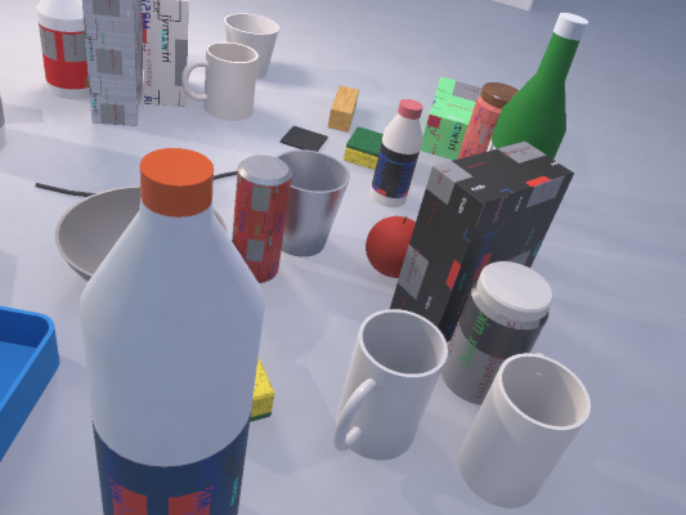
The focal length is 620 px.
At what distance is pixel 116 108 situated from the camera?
86.8 cm

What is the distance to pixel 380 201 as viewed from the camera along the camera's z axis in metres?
0.841

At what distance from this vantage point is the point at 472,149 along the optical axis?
0.882 metres

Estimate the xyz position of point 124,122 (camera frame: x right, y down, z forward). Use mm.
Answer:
(-304, -188, 883)

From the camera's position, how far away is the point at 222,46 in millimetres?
945

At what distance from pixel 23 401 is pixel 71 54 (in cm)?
55.9

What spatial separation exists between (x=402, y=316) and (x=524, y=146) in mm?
238

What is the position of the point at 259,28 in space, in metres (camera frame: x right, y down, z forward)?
(-0.145, -0.399, 1.091)

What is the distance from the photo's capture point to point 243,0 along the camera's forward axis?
1.385m

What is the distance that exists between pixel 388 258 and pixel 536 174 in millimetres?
187

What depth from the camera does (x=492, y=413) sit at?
0.483 m

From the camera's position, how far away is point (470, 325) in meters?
0.554

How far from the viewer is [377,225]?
2.311 ft
